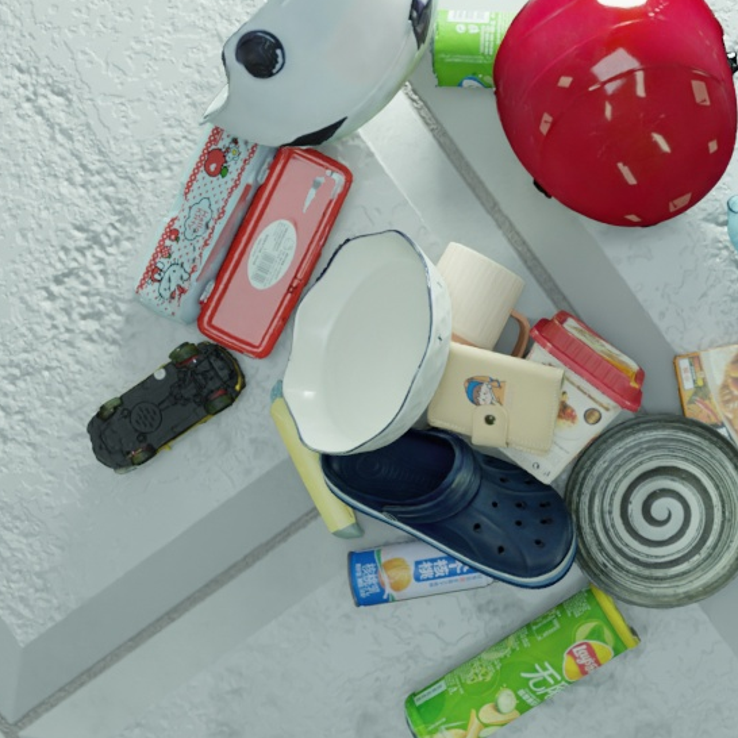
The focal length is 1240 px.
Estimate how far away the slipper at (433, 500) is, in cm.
109.8
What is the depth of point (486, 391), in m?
1.051
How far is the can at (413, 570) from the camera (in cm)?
114.1
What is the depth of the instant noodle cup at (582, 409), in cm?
111.2
